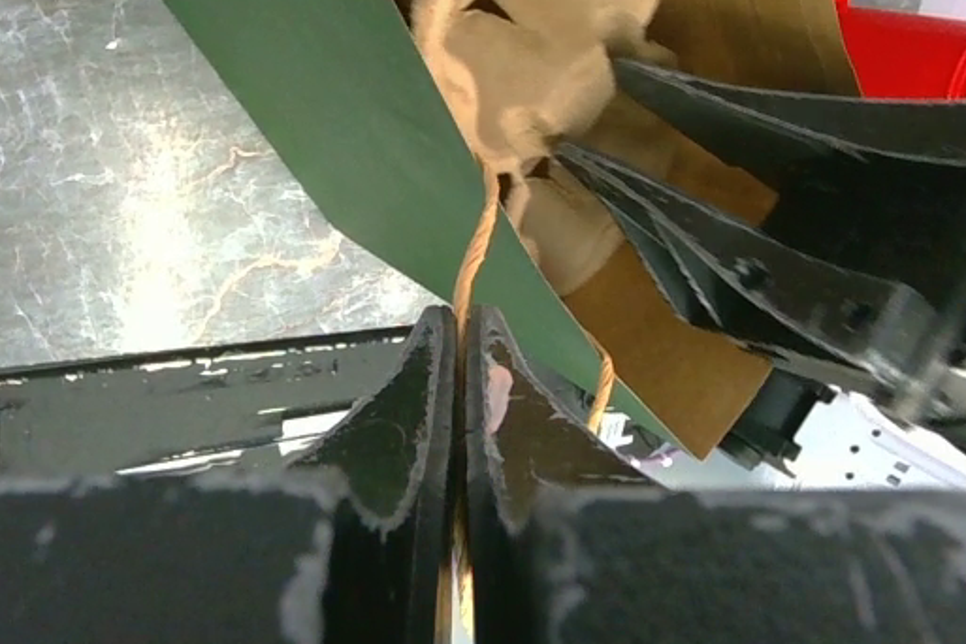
Tell me the distance from the viewpoint to the pulp tray at (x=509, y=44). I need it in cm.
Answer:
26.8
Should you shift left or right to be lined up with the pulp tray at (x=509, y=44)?
Answer:
right
